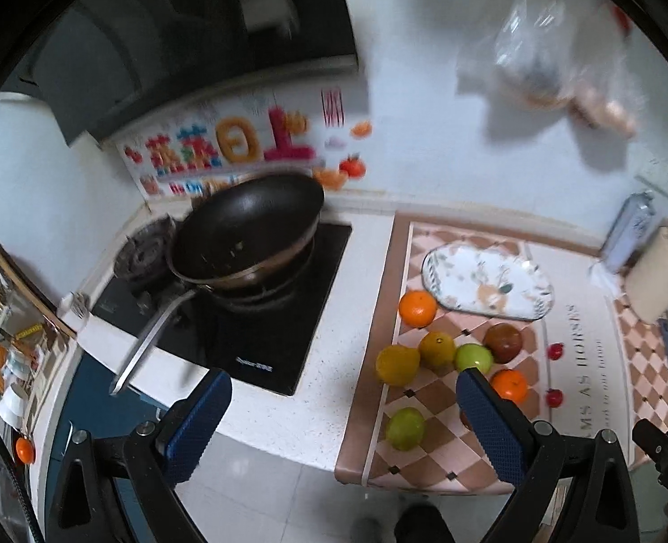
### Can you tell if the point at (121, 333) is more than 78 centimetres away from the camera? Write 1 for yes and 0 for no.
0

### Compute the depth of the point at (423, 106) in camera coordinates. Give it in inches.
17.5 inches

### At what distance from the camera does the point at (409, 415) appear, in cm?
31.7 centimetres

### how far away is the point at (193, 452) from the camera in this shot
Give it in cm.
6.7 centimetres

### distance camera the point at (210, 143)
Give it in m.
0.617 metres

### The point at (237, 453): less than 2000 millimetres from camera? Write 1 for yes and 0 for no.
1

